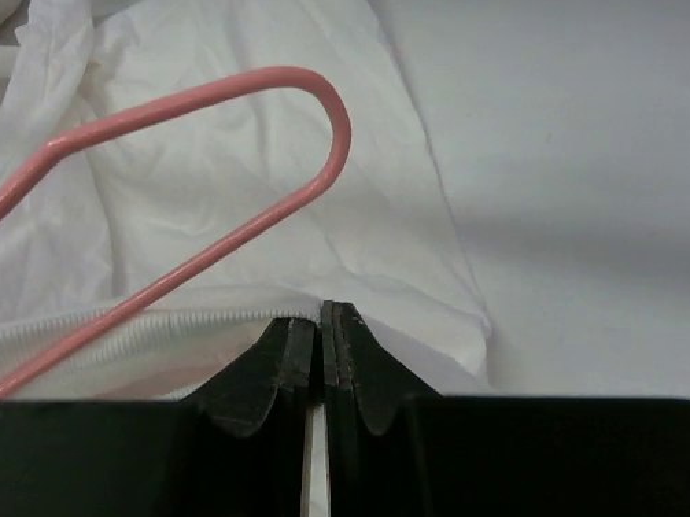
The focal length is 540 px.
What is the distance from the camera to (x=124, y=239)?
42.6cm

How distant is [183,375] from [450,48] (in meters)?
0.308

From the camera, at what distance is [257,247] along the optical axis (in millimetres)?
393

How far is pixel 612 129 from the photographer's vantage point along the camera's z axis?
13.52 inches

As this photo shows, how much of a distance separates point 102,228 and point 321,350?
0.352 meters

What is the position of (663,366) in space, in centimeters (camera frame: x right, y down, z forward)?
(17.8, 6.1, 31.2)

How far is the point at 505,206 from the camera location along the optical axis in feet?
1.154

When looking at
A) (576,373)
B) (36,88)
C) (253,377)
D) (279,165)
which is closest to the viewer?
(253,377)

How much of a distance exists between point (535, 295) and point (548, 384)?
5.3cm

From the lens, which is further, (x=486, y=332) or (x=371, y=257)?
(x=371, y=257)

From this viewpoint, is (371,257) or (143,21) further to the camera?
(143,21)

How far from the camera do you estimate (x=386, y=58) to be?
1.285 ft

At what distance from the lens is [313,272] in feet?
1.238

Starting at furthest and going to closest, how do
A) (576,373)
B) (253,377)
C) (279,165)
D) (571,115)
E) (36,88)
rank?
1. (36,88)
2. (279,165)
3. (571,115)
4. (576,373)
5. (253,377)

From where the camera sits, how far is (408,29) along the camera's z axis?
39.4 centimetres

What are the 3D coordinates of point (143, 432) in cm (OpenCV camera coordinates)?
(-1.3, 1.1, 3.5)

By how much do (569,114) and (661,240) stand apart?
0.316 ft

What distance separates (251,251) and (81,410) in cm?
36.5

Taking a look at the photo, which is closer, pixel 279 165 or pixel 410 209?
pixel 410 209

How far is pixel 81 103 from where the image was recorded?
1.515ft

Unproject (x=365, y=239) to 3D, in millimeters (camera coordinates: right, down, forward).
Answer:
(14, -13, 372)

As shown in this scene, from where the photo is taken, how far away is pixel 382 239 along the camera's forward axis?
36.9 cm
